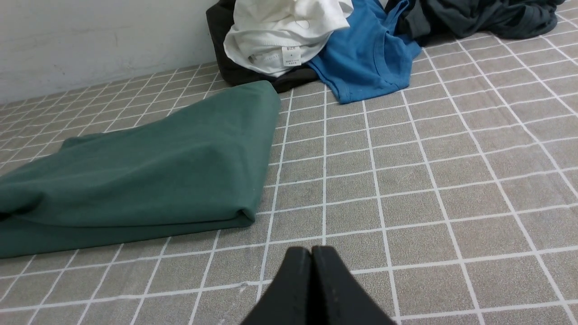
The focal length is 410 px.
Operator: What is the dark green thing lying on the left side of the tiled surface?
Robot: It is a piece of dark green fabric, probably a folded garment.
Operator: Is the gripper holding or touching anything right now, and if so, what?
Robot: No, nothing that can be seen
Operator: If you stretched a string from the black garment located at column 235, row 72 straight to the spot located at column 365, row 59, how long would it be? Roughly is fine.
Robot: about 21 cm
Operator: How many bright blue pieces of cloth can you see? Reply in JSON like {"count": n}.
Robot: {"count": 1}
Operator: How far is it from the spot at pixel column 251, row 120 over to the white shirt located at column 289, row 26? Roughly is fine.
Robot: about 20 cm
Operator: Taking the spot at pixel column 251, row 120 as the closer one, how much farther is the spot located at column 365, row 59? Roughly is fine.
Robot: about 11 cm
